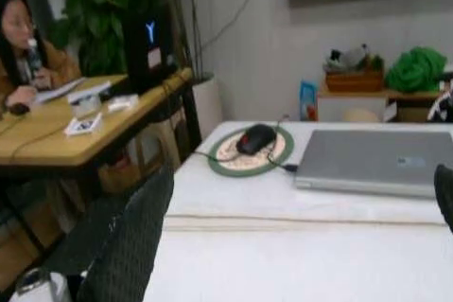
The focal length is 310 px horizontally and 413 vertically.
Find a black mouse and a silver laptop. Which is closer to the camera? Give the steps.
Black mouse: pixel (258, 135), depth ~ 78.5 cm
Silver laptop: pixel (346, 161), depth ~ 64.2 cm
Depths: 64.2 < 78.5
Closer to the camera: silver laptop
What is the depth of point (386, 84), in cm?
208.7
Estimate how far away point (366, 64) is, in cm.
208.6
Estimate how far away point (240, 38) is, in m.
2.567
